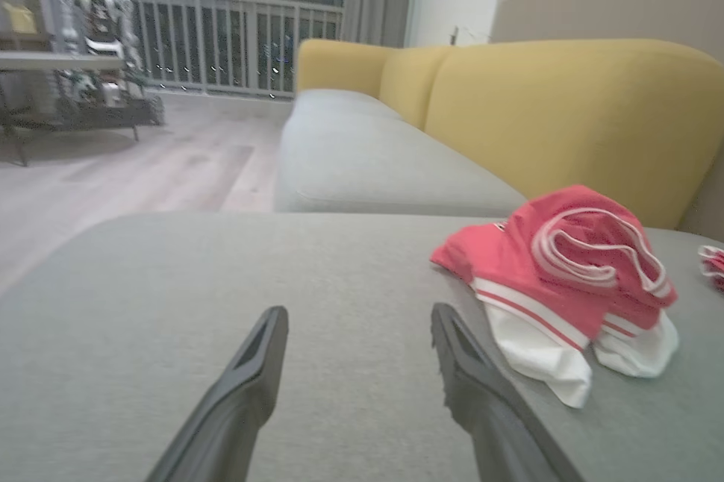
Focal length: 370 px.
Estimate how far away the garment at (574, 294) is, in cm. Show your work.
True span ≈ 13.5 cm
Endpoints: (494, 338), (652, 252)
Span in pixels = sqrt((652 - 494)^2 + (338 - 252)^2) = 180 px
Distance from the camera = focal length * true span / span in pixels = 370 * 13.5 / 180 = 27.8 cm
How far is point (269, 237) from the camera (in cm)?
42.2
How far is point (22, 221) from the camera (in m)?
1.217
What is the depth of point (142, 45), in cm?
343.5
